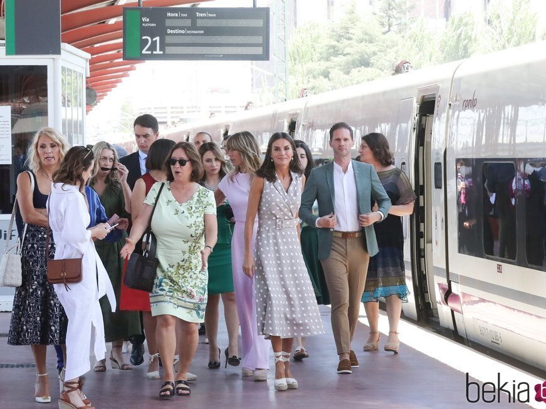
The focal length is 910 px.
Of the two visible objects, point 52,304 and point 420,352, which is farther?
point 420,352

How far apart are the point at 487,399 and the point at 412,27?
67.1 m

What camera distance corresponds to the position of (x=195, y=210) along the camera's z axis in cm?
646

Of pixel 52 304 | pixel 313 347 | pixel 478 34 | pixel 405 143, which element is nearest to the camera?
pixel 52 304

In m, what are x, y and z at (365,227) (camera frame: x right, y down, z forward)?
(0.73, 0.18, 7.27)

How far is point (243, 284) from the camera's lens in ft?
23.6

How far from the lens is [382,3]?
235ft

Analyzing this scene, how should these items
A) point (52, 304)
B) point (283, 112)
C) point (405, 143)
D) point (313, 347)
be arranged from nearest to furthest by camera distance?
point (52, 304)
point (313, 347)
point (405, 143)
point (283, 112)

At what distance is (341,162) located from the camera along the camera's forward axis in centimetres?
730

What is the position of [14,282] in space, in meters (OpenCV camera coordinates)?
(-1.72, 0.52, 6.05)

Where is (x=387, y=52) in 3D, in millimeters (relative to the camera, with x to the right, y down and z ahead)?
(8624, -11405, 68739)

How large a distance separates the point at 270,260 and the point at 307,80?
61.8m

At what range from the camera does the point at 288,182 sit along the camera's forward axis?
694cm

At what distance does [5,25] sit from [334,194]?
475cm

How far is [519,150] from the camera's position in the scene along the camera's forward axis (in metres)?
7.82

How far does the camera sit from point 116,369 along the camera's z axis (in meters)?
7.55

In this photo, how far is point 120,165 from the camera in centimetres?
749

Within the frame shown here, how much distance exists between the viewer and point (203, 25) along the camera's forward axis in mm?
14634

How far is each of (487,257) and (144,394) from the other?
3.52m

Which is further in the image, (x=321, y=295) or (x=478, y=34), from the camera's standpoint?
(x=478, y=34)

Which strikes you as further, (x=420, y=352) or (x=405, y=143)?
(x=405, y=143)

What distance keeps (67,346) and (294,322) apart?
67.2 inches

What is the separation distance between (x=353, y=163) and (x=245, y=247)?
3.83ft
